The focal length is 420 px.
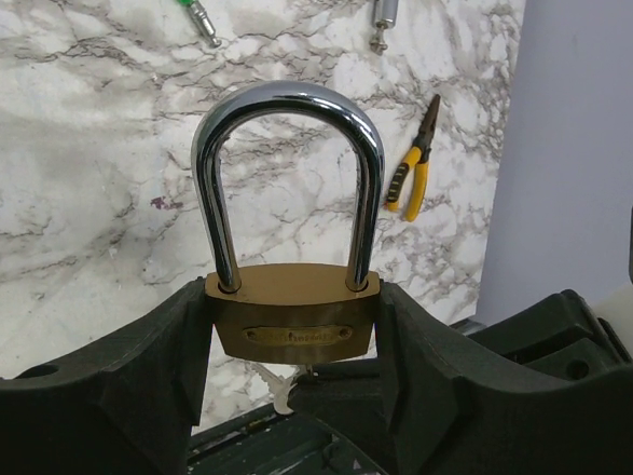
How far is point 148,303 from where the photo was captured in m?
0.32

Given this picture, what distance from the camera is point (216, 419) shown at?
38.9 cm

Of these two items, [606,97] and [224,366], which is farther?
[606,97]

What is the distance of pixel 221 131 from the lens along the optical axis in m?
0.11

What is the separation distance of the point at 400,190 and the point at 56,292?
361 millimetres

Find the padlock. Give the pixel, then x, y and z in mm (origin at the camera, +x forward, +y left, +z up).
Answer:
[289, 298], at (136, 9, -20)

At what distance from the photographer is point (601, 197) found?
63.0 cm

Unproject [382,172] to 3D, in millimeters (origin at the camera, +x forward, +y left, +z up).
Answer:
(115, -18, 18)

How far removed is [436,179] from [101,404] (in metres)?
0.56

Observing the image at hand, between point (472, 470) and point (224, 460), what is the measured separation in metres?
0.41

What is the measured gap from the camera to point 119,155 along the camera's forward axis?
284 mm

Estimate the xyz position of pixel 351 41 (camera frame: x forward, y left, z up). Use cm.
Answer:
(41.4, -3.4, 19.2)

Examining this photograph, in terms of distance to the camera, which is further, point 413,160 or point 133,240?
point 413,160

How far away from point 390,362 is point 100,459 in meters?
0.07

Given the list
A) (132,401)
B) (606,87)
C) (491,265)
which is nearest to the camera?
(132,401)

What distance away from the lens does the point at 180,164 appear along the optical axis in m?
0.32

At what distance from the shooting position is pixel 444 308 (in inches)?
26.36

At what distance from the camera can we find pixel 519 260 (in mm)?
722
